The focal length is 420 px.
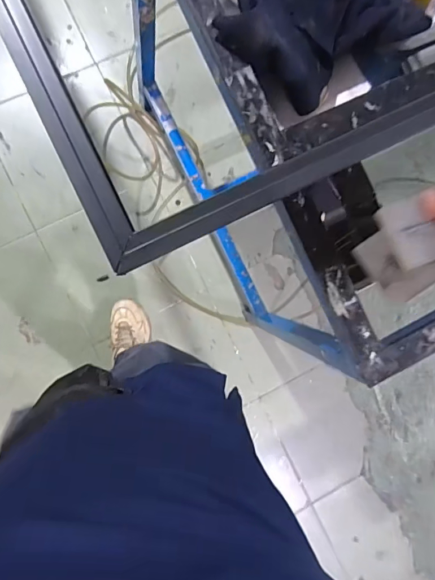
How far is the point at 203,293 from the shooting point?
1360 millimetres

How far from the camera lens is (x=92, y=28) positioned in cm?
126.9

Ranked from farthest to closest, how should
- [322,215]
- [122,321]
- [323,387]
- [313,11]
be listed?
[323,387]
[122,321]
[322,215]
[313,11]

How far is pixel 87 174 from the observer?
1.431ft

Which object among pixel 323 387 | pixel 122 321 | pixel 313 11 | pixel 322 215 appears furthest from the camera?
pixel 323 387

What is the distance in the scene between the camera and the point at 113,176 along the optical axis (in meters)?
1.31

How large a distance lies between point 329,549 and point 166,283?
1.01 m

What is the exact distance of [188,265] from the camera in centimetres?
134.0

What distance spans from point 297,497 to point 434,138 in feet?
4.22

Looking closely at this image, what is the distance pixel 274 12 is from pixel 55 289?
0.99 meters

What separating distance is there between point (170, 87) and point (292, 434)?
1210 millimetres

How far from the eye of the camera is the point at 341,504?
1458mm

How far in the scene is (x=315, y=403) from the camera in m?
1.44

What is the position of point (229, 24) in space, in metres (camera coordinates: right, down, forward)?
(0.016, -0.348, 0.534)

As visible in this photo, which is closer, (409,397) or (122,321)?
(122,321)

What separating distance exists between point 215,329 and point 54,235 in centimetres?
58.5

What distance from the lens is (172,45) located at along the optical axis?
4.194 ft

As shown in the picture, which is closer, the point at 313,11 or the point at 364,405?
the point at 313,11

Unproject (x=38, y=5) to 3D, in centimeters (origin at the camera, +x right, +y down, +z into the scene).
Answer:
(-54.5, -86.5, 122.0)

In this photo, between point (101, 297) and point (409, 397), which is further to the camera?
point (409, 397)

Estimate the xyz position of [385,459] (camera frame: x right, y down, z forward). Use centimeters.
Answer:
(56.1, 56.6, 146.0)

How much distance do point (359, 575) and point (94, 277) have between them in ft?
4.29

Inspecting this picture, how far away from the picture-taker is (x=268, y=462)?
4.656 feet
